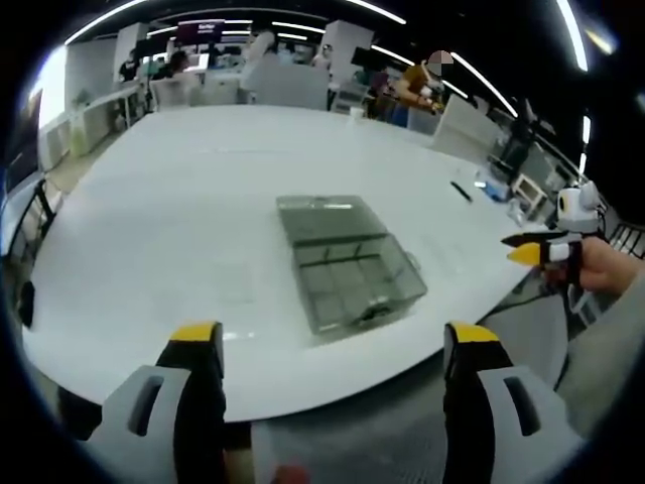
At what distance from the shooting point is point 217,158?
0.467m

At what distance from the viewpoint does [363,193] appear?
496mm

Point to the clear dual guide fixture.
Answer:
(348, 262)

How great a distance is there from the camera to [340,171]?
21.42 inches

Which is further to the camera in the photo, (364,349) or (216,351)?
(364,349)

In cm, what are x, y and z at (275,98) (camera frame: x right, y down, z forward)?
(-34.4, -83.8, 109.3)

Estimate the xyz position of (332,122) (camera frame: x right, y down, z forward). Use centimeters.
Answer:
(0.2, -52.1, 90.1)

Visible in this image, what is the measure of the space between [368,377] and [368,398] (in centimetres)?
2.9

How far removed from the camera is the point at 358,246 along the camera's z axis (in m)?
0.330

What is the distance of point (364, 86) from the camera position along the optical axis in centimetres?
250.6

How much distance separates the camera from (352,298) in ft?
0.948

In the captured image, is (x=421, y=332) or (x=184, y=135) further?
(x=184, y=135)

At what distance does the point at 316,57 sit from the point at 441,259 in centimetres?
450.4

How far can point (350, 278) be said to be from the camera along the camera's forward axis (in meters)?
0.313

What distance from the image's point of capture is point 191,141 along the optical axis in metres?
0.514

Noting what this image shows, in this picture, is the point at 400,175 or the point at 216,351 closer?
the point at 216,351

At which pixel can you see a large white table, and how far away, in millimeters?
(181, 202), 335 millimeters

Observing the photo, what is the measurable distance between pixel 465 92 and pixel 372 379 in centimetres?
577.6

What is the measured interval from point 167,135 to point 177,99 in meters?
1.357
